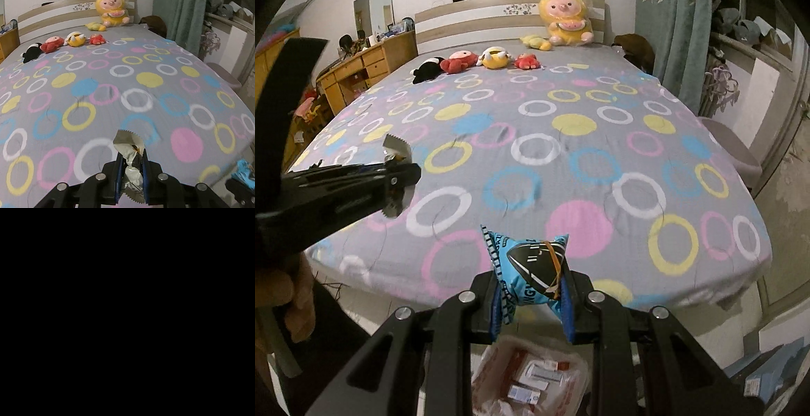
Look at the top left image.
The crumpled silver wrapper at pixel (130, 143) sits 9.8 centimeters from the camera.
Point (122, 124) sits 32.8 centimeters from the camera.
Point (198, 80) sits 53.2 centimeters from the camera.
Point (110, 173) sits 7.9 centimeters from the camera.
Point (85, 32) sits 118.5 centimeters from the camera.
